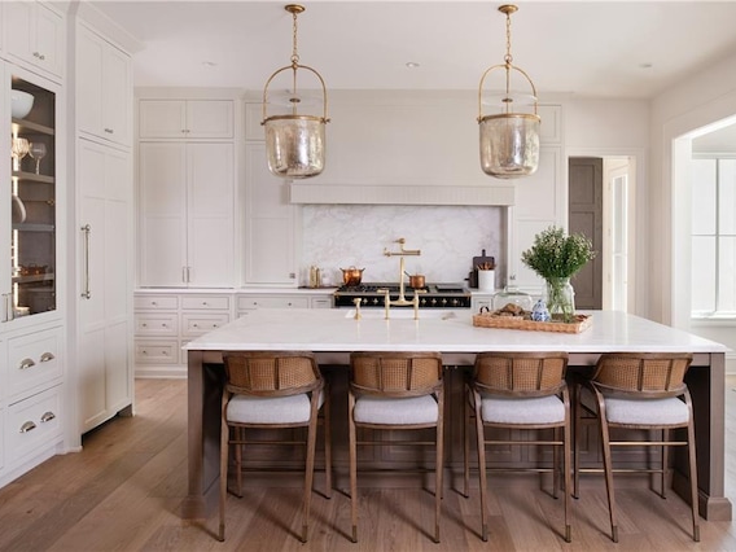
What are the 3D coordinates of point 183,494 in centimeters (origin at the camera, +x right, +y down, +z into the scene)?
(-98, 116, 317)

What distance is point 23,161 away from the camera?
3410 millimetres

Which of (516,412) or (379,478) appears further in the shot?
(379,478)

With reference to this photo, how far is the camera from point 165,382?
568 centimetres

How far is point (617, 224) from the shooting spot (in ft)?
23.8

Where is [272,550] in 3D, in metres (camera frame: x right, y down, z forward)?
(-0.41, 1.19, 2.59)

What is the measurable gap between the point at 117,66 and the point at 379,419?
329cm

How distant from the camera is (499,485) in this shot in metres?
3.18

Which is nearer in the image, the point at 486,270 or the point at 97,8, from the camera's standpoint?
the point at 97,8

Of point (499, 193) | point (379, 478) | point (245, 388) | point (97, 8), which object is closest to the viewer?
point (245, 388)

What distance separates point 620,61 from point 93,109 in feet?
13.5

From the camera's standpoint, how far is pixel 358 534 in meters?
2.71

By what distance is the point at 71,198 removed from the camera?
3.77m

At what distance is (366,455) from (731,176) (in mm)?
5186

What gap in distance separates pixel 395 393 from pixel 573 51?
3.42 metres

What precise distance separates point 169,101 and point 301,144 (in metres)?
3.42

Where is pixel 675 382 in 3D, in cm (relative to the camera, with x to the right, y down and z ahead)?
(139, 48, 267)

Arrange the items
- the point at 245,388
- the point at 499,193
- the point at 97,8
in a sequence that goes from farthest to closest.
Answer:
the point at 499,193
the point at 97,8
the point at 245,388

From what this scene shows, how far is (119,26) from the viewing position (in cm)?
416

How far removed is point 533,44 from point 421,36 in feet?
2.87

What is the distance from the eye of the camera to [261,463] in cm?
321

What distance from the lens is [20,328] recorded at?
331 cm
